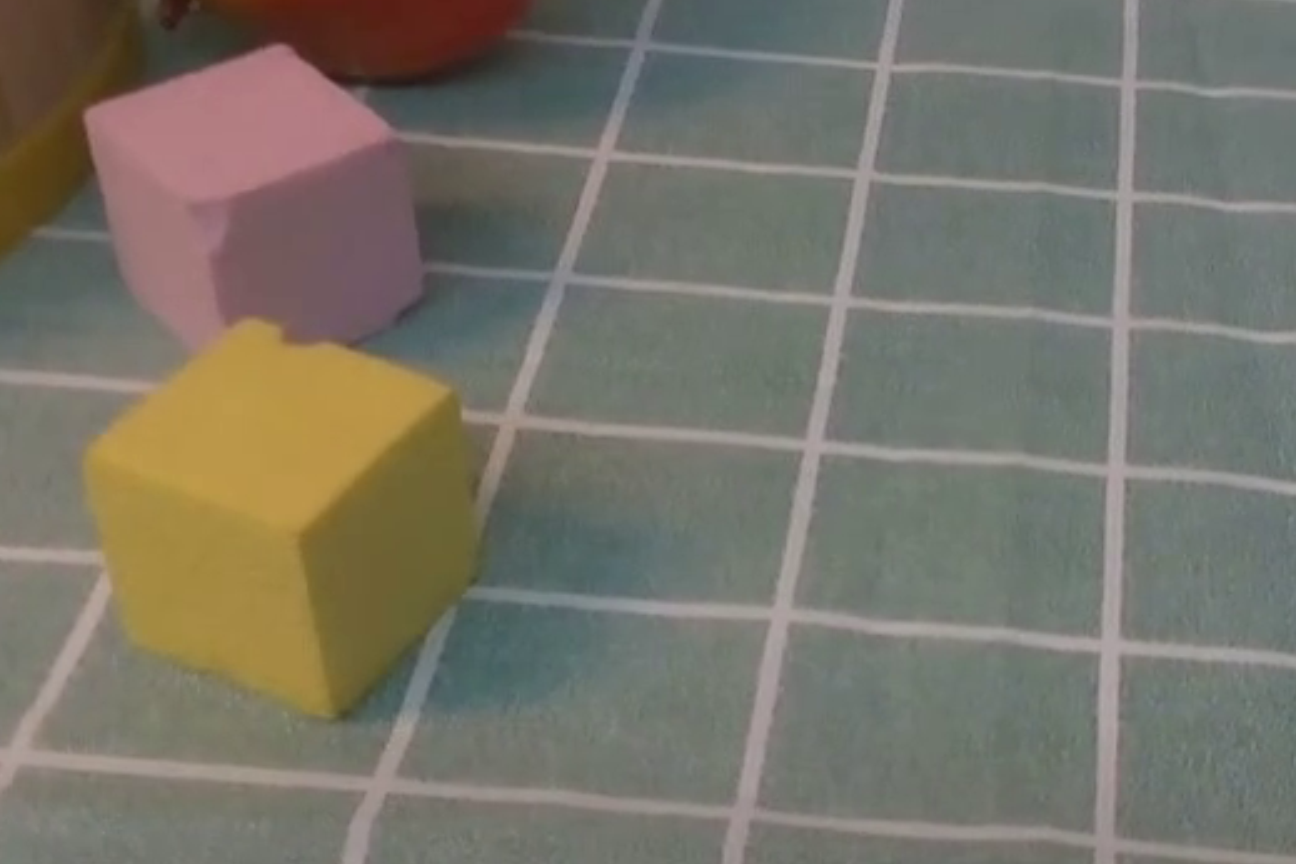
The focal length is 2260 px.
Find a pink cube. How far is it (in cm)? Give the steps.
Location: (253, 166)
Opposite edges: (115, 243), (408, 170)
Size in the image = sqrt((408 - 115)^2 + (243 - 170)^2) = 302 px
Physical size: about 4.9 cm
Distance = focal length * physical size / size in the image = 2260 * 4.9 / 302 = 36.7 cm
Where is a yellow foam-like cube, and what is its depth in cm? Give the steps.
Location: (285, 520)
Opposite edges: (97, 440), (467, 583)
Size in the image = sqrt((467 - 97)^2 + (583 - 440)^2) = 397 px
Physical size: about 5.4 cm
Distance = focal length * physical size / size in the image = 2260 * 5.4 / 397 = 30.7 cm
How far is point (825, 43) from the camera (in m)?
0.45
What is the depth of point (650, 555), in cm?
33.8
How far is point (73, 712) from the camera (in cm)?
30.9
